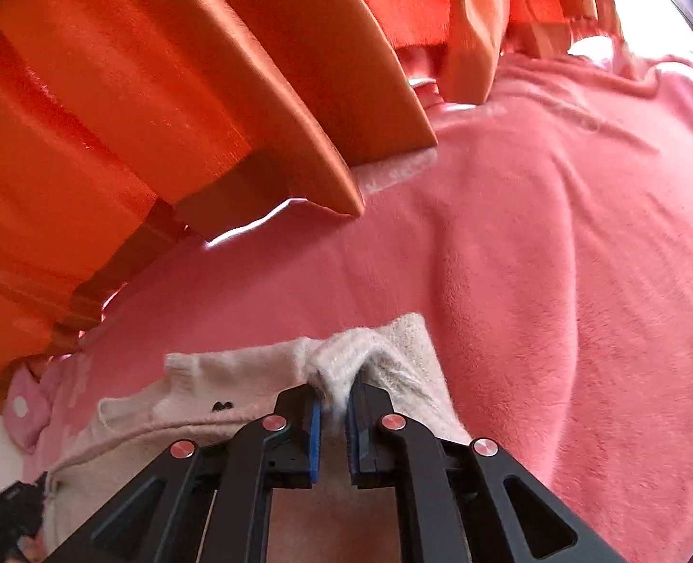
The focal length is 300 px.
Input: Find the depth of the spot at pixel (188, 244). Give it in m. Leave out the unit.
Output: 0.368
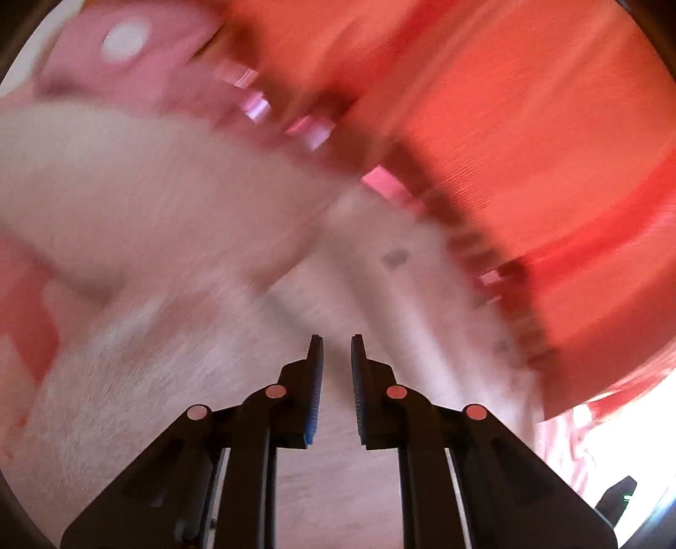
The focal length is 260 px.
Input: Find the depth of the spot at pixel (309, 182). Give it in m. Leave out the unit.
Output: 0.243
